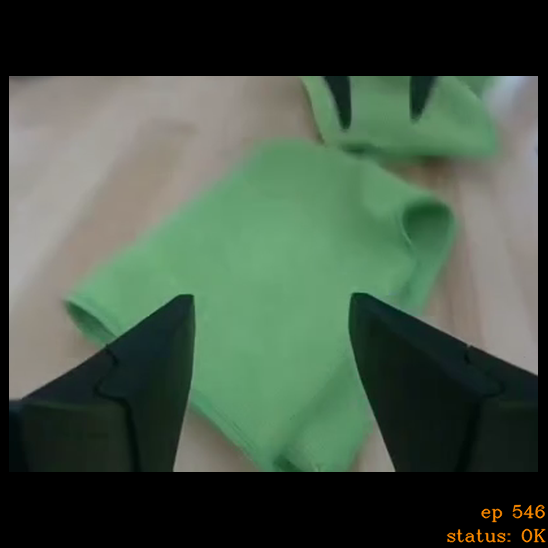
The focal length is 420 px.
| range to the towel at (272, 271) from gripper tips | 14.2 cm |
